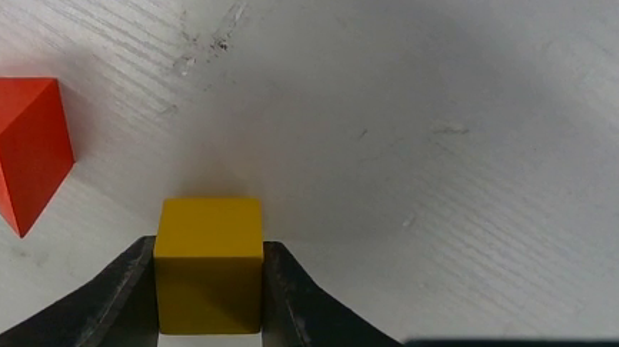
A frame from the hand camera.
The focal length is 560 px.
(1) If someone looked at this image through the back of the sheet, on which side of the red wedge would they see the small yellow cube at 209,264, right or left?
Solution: left
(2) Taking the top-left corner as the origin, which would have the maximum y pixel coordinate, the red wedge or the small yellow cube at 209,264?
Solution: the small yellow cube
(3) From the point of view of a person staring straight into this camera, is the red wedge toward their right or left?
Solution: right
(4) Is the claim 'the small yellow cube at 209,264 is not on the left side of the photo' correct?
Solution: no
